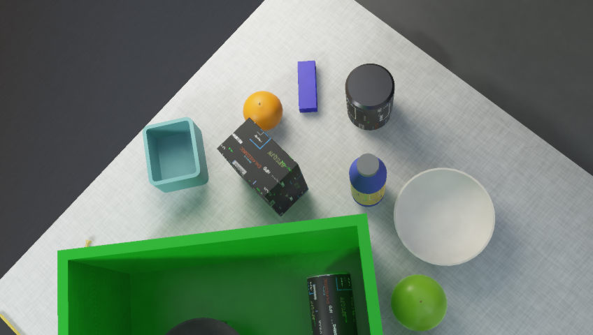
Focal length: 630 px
1. What distance separates the bin near column 175, row 155 from the block near column 307, row 86? In cm, please. Round it. Use a full sentence.
The real-world distance between the bin near column 175, row 155 and the block near column 307, row 86 is approximately 25 cm.
2. Range to the bin near column 175, row 155? In cm, please. Round it. Use a full sentence.
Measured from the camera, the bin near column 175, row 155 is 105 cm away.
3. How much distance lies between the bowl near column 444, row 216 and the bottle near column 368, row 180, point to point? In cm, please. Round it. Use a full sentence.
Taking depth into account, the bowl near column 444, row 216 and the bottle near column 368, row 180 are 18 cm apart.
